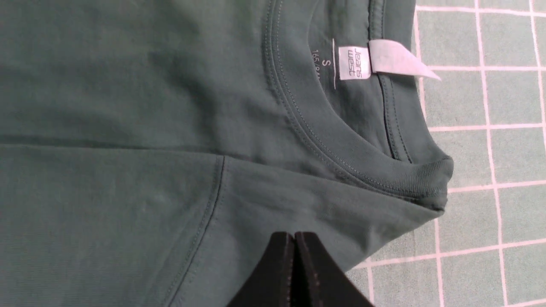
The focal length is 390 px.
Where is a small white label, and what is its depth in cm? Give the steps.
Pixel: (355, 69)
Endpoints: (353, 46), (355, 79)
Size in the image = sqrt((355 - 353)^2 + (79 - 46)^2) = 33 px
Real size ≈ 2.0 cm
Depth = focal length * real size / size in the image = 390 * 2.0 / 33 = 23.6 cm
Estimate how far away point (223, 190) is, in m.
0.214
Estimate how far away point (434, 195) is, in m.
0.234
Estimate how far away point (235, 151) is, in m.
0.217
